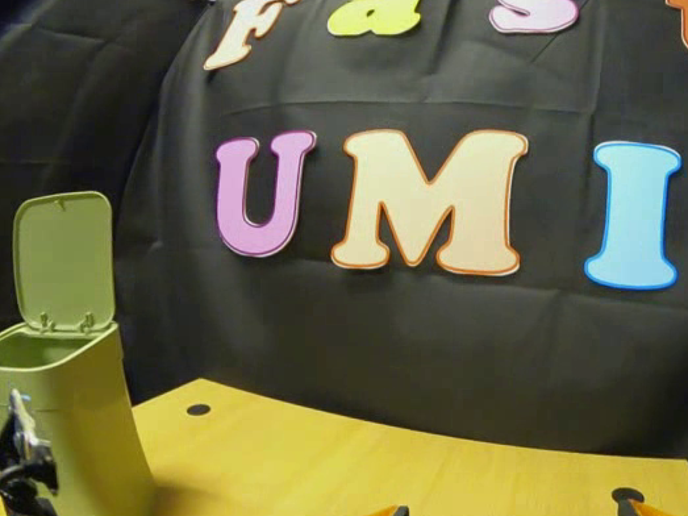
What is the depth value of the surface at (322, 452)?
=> About 698mm from the camera.
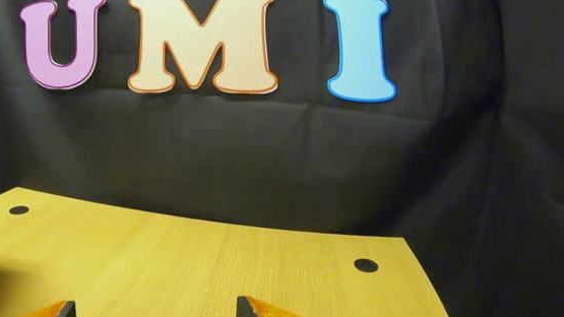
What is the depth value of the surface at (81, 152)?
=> About 783mm from the camera.
